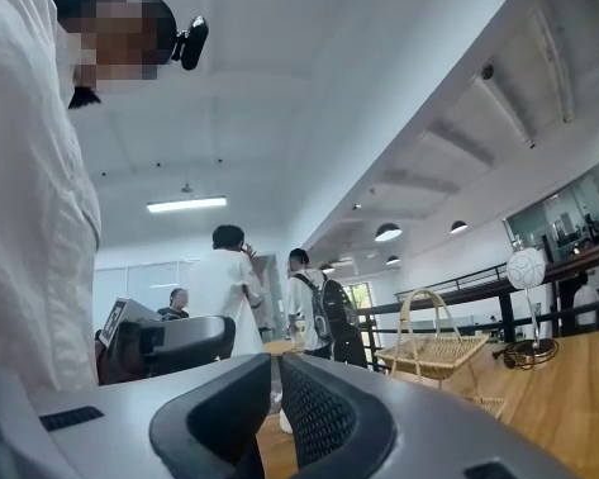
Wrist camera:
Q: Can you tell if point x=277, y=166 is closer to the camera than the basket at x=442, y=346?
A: no
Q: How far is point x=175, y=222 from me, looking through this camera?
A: roughly 3.362m
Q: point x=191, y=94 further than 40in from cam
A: yes
